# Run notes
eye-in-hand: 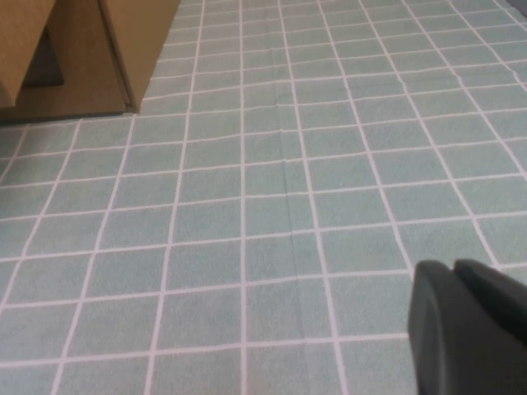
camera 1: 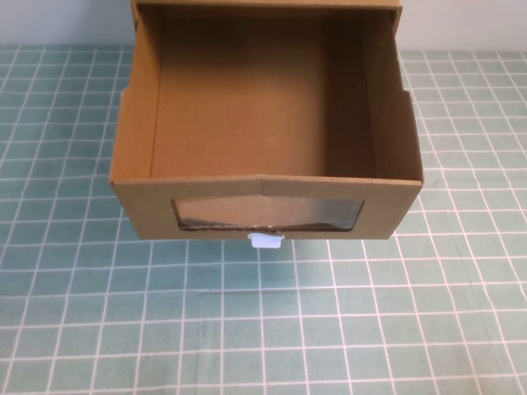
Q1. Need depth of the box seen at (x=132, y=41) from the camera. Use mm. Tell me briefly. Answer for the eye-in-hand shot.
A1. The depth is 457 mm.

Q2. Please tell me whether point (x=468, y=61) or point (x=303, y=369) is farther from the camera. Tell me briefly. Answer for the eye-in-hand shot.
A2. That would be point (x=468, y=61).

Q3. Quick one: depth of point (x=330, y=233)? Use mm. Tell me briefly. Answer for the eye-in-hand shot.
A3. 317 mm, roughly.

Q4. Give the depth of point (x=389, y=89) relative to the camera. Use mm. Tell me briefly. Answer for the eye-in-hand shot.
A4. Approximately 452 mm.

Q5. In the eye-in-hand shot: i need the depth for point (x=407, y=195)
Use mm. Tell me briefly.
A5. Point (x=407, y=195) sits about 339 mm away.

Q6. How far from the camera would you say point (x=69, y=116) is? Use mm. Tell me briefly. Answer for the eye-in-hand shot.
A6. Its depth is about 462 mm.

